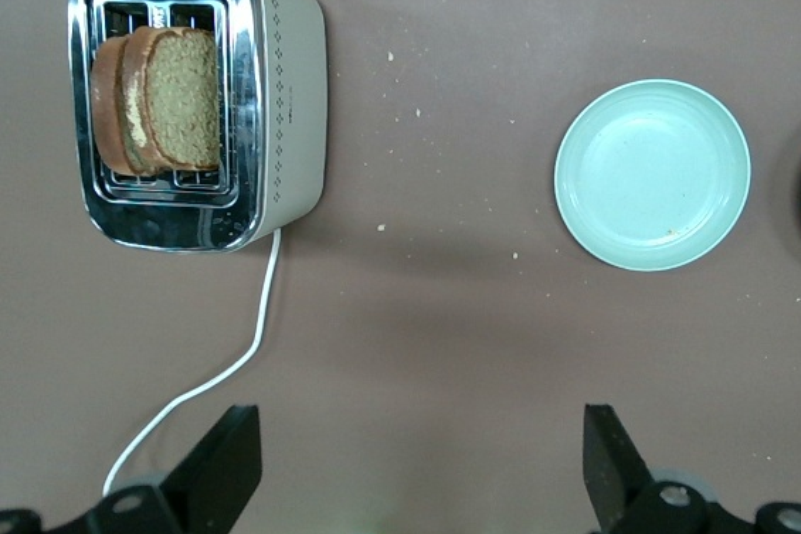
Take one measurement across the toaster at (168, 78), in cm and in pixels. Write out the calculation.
Actual size: about 21.3 cm
Endpoints: (73, 82), (325, 73)
Apparent size = sqrt((325 - 73)^2 + (82 - 73)^2) = 252 px
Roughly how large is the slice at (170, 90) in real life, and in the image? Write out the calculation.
Actual size: about 10.1 cm
Endpoints: (170, 29), (170, 167)
Apparent size = 167 - 29 = 138 px
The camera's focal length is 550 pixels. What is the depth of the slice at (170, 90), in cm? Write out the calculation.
Depth = focal length * actual size / apparent size = 550 * 10.1 / 138 = 40.3 cm
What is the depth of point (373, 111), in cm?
59.2
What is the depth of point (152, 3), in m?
0.411
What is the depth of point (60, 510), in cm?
70.8
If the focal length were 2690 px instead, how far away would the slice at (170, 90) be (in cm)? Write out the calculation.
Depth = focal length * actual size / apparent size = 2690 * 10.1 / 138 = 196.9 cm
